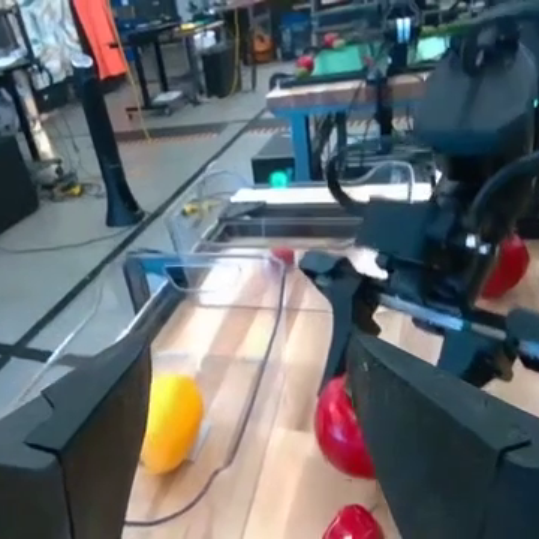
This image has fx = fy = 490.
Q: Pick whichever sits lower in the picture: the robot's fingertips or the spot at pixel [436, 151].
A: The robot's fingertips.
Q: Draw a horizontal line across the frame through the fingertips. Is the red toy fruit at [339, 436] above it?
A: No.
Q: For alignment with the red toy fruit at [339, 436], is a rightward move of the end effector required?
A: Yes.
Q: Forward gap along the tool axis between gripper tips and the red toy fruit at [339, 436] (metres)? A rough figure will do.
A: Approximately 0.15 m.
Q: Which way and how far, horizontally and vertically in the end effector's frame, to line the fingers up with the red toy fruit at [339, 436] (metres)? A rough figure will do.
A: Right: 0.07 m and down: 0.14 m.
